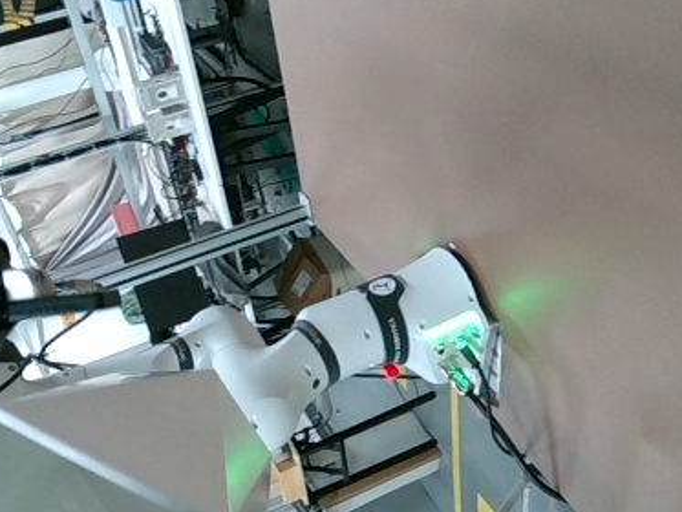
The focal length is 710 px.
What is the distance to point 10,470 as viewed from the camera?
6.80 inches

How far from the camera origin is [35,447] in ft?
0.582

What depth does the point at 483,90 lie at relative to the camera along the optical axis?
0.849 meters

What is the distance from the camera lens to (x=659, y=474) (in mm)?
763

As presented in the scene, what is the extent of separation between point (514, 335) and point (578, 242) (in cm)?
23.2

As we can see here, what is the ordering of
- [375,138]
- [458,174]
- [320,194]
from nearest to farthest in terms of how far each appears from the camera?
[458,174]
[375,138]
[320,194]

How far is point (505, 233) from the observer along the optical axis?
90.4cm

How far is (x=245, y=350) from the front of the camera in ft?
3.090

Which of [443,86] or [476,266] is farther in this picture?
[476,266]

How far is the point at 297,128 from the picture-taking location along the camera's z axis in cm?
161.3

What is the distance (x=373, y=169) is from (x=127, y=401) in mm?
1100

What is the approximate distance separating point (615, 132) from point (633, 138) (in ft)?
0.078

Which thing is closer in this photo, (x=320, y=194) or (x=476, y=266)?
(x=476, y=266)

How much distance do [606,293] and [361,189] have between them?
653 mm

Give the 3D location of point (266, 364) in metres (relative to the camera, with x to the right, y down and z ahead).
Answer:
(-0.099, 0.143, 0.918)

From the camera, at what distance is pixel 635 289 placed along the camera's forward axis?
2.330 feet

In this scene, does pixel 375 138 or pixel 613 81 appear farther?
pixel 375 138

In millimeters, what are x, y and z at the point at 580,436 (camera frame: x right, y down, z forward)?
(300, 227, 891)

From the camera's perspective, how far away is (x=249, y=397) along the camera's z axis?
891mm

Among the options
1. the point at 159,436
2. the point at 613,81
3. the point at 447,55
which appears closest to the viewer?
the point at 159,436

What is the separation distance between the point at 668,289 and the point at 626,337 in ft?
0.313

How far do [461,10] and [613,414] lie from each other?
0.492m

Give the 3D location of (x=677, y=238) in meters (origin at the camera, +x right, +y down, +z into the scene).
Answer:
(0.292, -0.014, 0.636)
